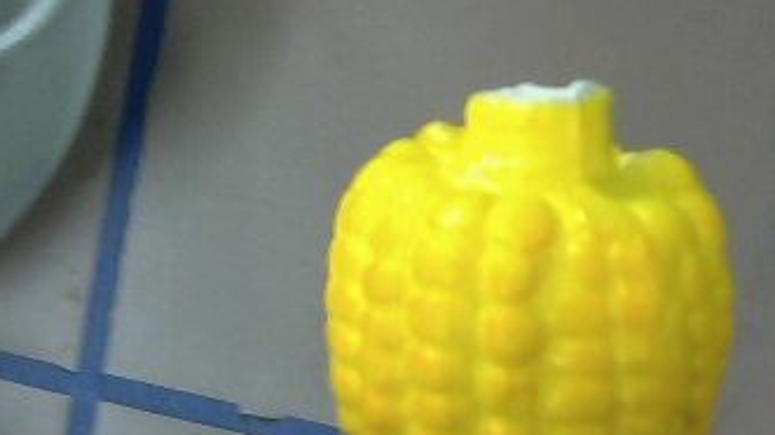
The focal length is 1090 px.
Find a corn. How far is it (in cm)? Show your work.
Pixel: (532, 293)
Edge pixels: (331, 364), (722, 364)
Apparent size = 722 - 331 = 391 px
Actual size ≈ 4.6 cm
Distance from the camera = focal length · actual size / apparent size = 1090 · 4.6 / 391 = 12.8 cm
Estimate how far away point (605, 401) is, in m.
0.118
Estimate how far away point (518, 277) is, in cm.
11.6
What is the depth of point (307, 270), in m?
0.371
